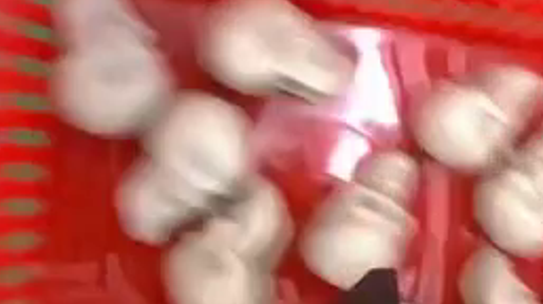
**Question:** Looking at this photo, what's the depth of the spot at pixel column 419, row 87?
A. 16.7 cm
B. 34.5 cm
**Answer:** A

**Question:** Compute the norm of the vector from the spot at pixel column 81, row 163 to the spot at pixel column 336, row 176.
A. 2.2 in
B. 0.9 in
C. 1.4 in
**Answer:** A

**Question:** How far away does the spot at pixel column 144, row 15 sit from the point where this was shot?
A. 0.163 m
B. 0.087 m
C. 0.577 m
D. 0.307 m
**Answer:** A

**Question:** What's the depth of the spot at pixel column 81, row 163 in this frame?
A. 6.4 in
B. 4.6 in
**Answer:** A

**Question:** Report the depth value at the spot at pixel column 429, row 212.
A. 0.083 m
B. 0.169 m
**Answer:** B

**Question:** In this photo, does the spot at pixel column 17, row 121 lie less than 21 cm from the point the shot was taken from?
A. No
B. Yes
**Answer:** B

